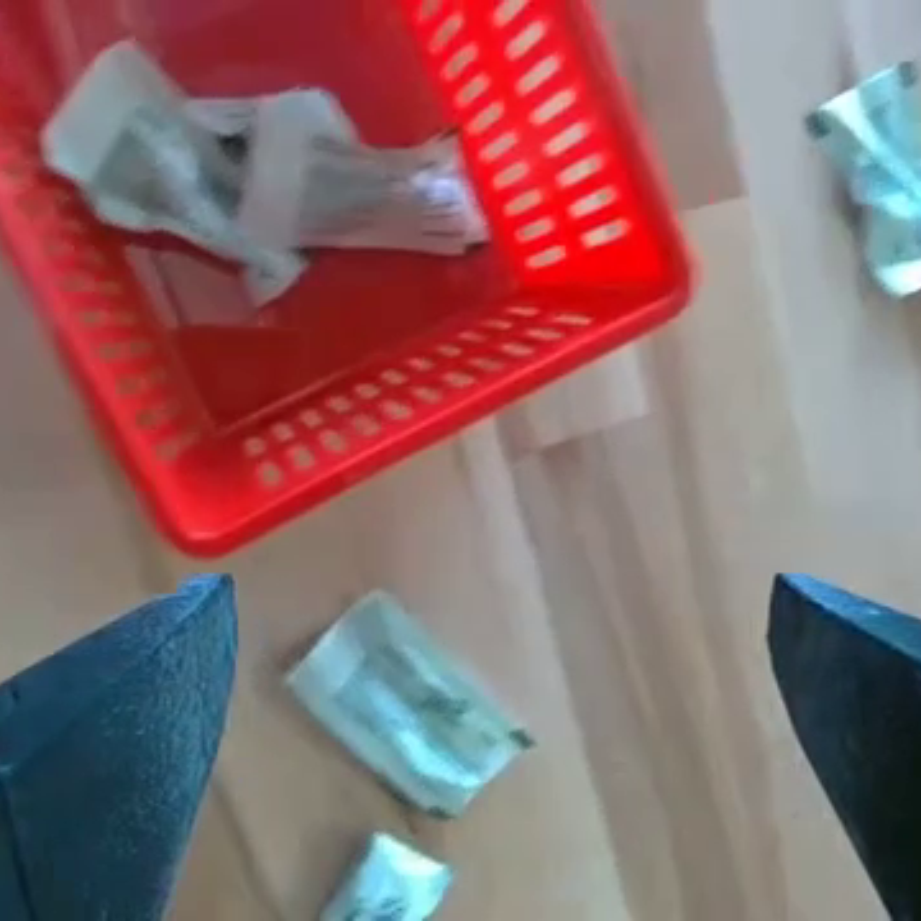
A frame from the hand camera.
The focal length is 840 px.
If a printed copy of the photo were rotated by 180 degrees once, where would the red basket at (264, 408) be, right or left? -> right
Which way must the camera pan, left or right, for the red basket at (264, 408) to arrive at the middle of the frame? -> left
